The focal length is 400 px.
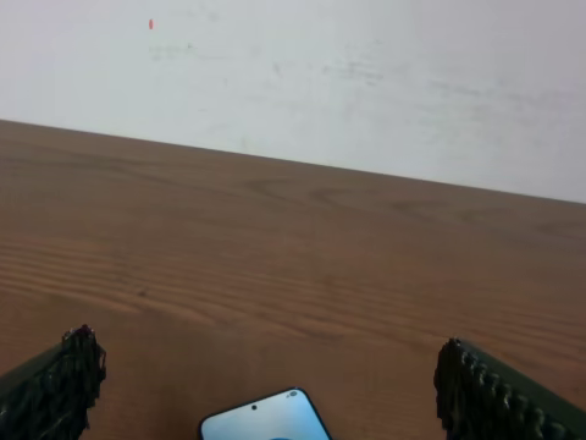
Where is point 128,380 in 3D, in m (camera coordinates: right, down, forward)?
(-0.111, 0.109, 0.261)

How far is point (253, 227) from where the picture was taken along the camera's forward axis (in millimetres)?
443

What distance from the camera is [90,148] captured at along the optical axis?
548mm

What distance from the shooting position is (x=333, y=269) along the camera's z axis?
403 millimetres

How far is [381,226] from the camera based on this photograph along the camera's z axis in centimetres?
49.1

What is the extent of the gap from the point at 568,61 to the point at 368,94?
0.265 metres

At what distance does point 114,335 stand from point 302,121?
40.3cm

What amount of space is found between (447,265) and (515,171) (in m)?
0.286

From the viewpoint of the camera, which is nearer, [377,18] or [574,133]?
[377,18]

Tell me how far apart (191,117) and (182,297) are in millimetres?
332

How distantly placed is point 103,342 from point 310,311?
6.63 inches

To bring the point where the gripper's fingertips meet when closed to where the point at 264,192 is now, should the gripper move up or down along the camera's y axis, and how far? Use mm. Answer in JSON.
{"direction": "up", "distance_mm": 70}

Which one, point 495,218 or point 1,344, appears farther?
point 495,218

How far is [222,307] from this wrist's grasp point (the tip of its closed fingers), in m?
0.247

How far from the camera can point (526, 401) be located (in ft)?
0.222

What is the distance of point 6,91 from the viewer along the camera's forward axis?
557 millimetres

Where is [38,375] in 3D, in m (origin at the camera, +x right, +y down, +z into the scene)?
(-0.048, 0.029, 0.071)

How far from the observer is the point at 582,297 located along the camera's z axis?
1.416 feet

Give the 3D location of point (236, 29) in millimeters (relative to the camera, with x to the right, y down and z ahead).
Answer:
(-76, -252, 521)

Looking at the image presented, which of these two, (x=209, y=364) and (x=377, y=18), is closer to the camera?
(x=209, y=364)

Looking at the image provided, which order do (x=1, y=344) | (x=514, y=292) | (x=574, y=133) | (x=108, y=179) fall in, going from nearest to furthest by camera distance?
(x=1, y=344), (x=514, y=292), (x=108, y=179), (x=574, y=133)

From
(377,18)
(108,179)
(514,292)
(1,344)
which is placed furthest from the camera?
(377,18)

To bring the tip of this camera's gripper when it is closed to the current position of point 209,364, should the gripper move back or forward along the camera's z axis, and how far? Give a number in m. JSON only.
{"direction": "forward", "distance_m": 0.188}

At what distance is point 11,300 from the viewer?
0.300 m

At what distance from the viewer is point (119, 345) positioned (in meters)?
0.283

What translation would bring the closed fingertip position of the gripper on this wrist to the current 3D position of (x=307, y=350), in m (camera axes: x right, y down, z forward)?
(0.017, 0.068, 0.215)

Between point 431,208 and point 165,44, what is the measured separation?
1.399 feet
